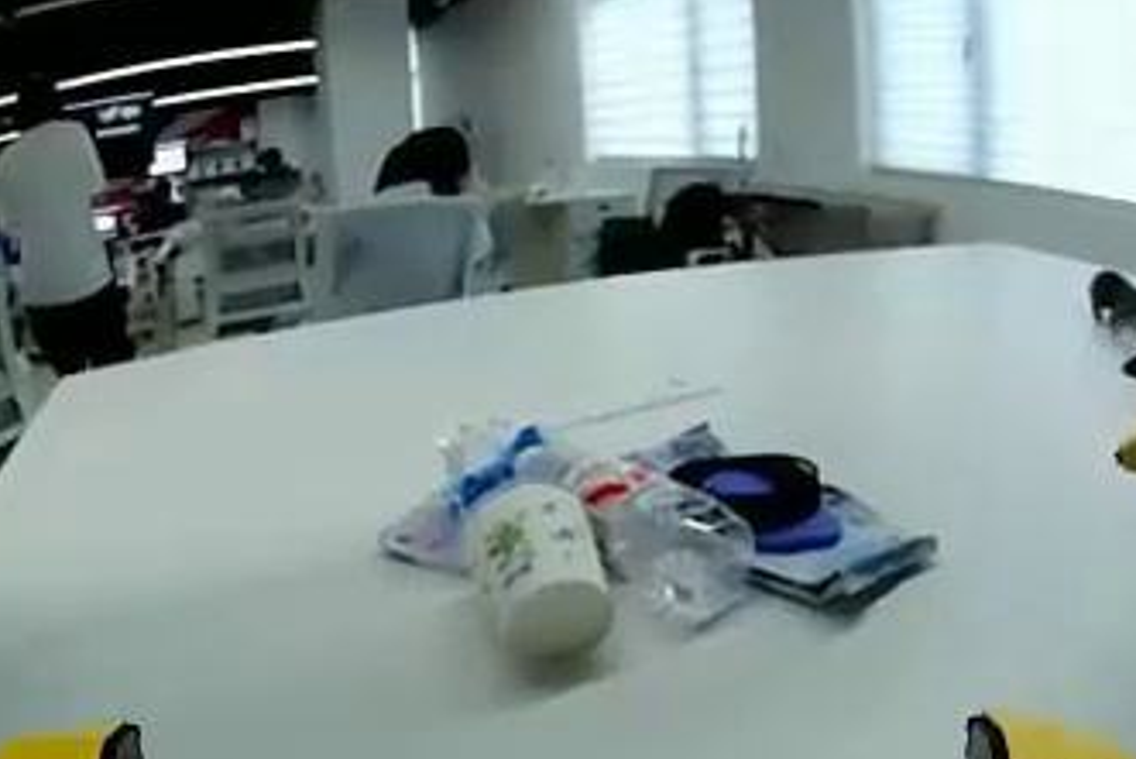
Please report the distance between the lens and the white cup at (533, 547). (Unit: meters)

0.347 meters

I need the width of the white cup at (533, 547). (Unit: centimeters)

6.0 centimeters

